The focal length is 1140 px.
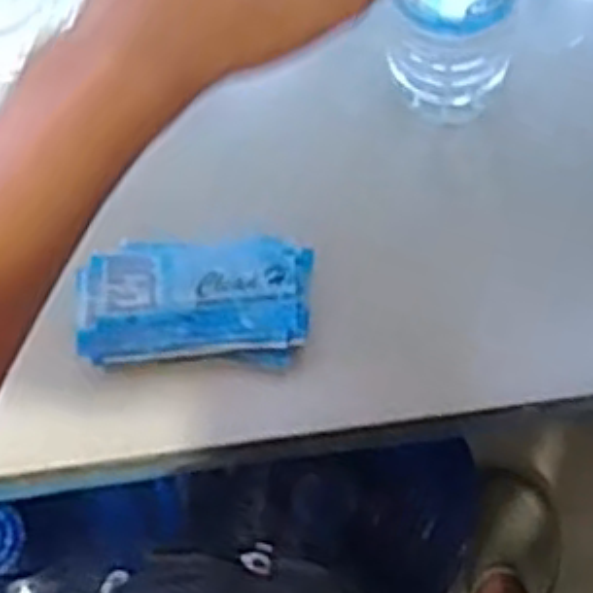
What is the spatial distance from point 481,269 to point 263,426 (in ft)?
0.44

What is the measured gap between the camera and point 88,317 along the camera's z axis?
1.877 ft

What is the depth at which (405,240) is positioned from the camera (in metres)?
0.58

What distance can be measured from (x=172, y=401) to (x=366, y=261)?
11.8 cm

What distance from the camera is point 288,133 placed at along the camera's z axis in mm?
592

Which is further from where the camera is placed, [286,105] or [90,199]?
[286,105]

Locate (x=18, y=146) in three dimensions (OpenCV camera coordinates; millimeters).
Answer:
(-83, -45, 345)

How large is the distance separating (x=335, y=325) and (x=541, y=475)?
793mm

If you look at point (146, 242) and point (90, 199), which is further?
point (146, 242)

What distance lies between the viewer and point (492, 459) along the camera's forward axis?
1.31m

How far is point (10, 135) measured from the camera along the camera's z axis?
0.35m

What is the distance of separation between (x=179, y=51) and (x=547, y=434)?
110.3cm

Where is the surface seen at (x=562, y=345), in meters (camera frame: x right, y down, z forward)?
(0.133, 0.024, 0.565)

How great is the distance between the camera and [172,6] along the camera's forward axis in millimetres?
349

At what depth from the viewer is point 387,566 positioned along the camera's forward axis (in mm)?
993

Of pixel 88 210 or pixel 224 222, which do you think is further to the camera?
pixel 224 222

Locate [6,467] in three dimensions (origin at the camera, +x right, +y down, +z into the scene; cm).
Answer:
(-13.6, 8.0, 56.0)

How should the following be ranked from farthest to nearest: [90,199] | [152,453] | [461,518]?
[461,518]
[152,453]
[90,199]

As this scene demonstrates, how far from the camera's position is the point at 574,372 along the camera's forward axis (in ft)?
1.84

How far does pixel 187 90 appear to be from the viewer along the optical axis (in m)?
0.35

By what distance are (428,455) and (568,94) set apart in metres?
0.47

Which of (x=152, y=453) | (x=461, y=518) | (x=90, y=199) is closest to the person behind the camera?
(x=90, y=199)

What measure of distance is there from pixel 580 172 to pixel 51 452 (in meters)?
0.29
